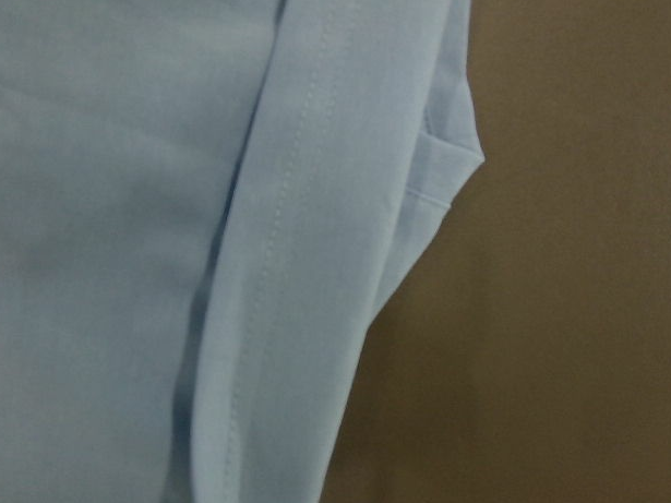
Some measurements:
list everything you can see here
A piece of stitched light blue fabric lying on a plain brown surface.
What distance is the hemmed cloth at 302,263 from the camera at? [centimetres] Tell me briefly.
The depth at the hemmed cloth at 302,263 is 14.1 centimetres.
What's the camera depth reading for the spot at pixel 63,332? [centimetres] Answer in a sentence.
The estimated depth of the spot at pixel 63,332 from the camera is 12.6 centimetres.
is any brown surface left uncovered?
Yes, on the right side.
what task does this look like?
Probably handling or folding a piece of fabric.
